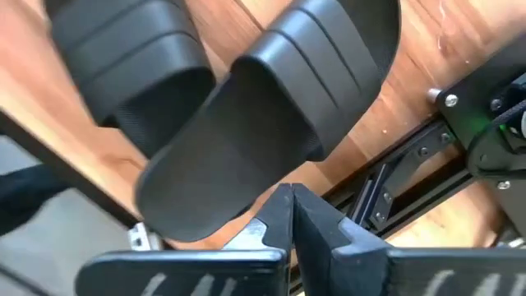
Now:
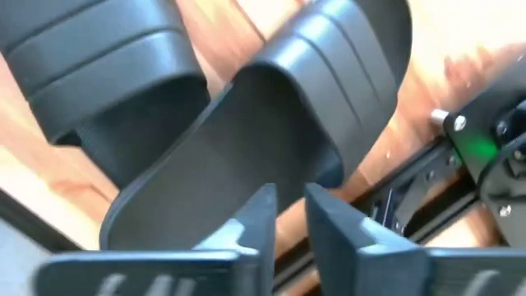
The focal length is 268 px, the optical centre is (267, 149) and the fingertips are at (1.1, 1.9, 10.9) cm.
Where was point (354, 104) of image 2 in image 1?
[331, 90]
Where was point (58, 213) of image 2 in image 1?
[107, 181]
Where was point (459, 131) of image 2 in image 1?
[450, 108]
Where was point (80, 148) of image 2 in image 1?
[119, 129]
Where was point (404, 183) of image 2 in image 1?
[395, 159]
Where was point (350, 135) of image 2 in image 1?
[329, 119]
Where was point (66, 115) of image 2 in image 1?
[106, 105]
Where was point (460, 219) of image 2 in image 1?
[457, 192]
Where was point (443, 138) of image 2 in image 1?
[438, 115]
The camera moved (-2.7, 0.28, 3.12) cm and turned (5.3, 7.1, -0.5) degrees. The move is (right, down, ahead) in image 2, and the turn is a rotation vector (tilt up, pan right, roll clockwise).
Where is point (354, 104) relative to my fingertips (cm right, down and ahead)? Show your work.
In image 1: (331, 90)
Lens distortion: small
Corrected for the turn = (331, 90) rotated by (-5.3, -7.1, 0.5) degrees = (296, 117)
Shift in x = 296 − 354 = -58 px
Pixels from centre = 296 − 267 = 29 px
Depth = (focal length × move right − pixels from centre × move ahead) ÷ shift = (268 × (-2.7) − 29 × 3.12) ÷ (-58) = (-723.6 − 90.48) ÷ (-58) = -814.08 ÷ (-58) = 14.0 cm
Right of the camera = (x − centre x) × depth ÷ focal length = (354 − 267) × 14.0 ÷ 268 = 4.5 cm
Down from the camera = (y − centre y) × depth ÷ focal length = (104 − 149) × 14.0 ÷ 268 = -2.4 cm
Offset = (right, down, depth) − fingertips = (4.5, -2.4, 14.0) − (1.1, 1.9, 10.9) = (3.4, -4.3, 3.1) cm
Would the fingertips close on that exact spot? no
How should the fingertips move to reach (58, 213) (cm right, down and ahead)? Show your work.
In image 1: (107, 181)
Lens distortion: small
Corrected for the turn = (107, 181) rotated by (-5.3, -7.1, 0.5) degrees = (54, 209)
Shift in x = 54 − 58 = -4 px, too small to triangulate
Depth ≈ 21.0 cm
Right of the camera ≈ -16.7 cm
Down from the camera ≈ 5.1 cm
Offset = (right, down, depth) − fingertips = (-16.7, 5.1, 21.0) − (1.1, 1.9, 10.9) = (-17.8, 3.2, 10.1) cm
Would the fingertips close on that exact spot? no
